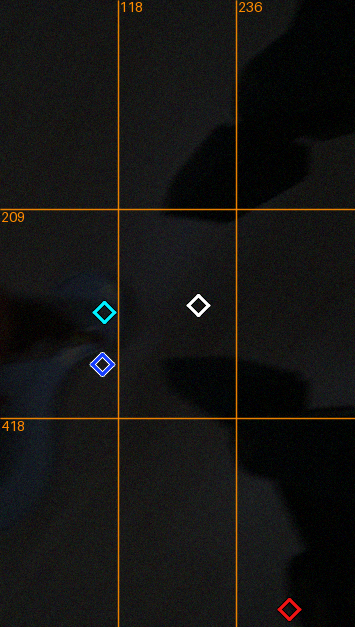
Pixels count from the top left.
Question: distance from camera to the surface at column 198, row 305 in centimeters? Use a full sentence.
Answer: In camera coordinates, the surface at column 198, row 305 has a depth of 21.6 cm.

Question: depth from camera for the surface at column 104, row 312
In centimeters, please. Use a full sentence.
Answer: The surface at column 104, row 312 has a depth from the camera of 21.8 cm.

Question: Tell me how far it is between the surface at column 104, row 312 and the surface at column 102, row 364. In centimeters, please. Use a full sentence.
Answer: The estimated distance from the surface at column 102, row 364 to the surface at column 104, row 312 is 4.1 cm.

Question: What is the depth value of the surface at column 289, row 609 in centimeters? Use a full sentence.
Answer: The camera is separated from the surface at column 289, row 609 by 19.7 cm.

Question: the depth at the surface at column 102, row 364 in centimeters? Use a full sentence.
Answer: Seen from the camera, the surface at column 102, row 364 lies at a depth of 23.3 cm.

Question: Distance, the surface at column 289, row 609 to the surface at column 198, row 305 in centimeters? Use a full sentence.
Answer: The surface at column 198, row 305 lies at a distance from the surface at column 289, row 609 of about 19.6 cm.

